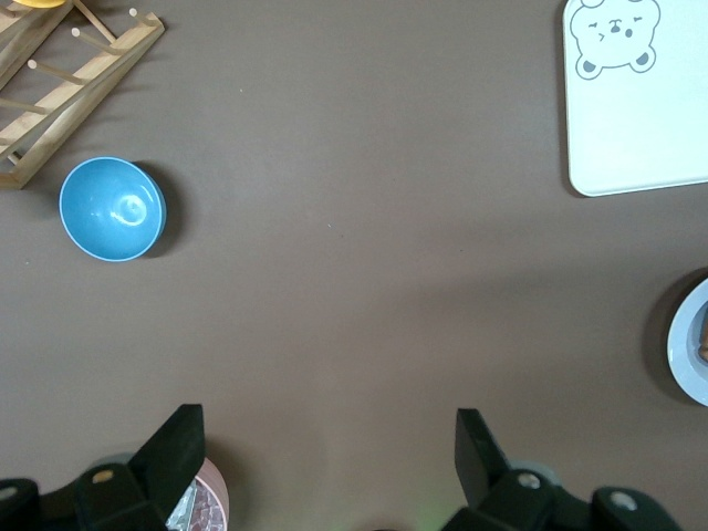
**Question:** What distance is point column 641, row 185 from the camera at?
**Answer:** ~589 millimetres

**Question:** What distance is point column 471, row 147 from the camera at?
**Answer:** ~585 millimetres

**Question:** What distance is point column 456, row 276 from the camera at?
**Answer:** ~616 millimetres

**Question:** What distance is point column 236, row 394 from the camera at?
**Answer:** ~651 millimetres

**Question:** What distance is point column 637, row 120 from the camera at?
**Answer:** ~575 millimetres

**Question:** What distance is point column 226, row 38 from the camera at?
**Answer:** ~564 millimetres

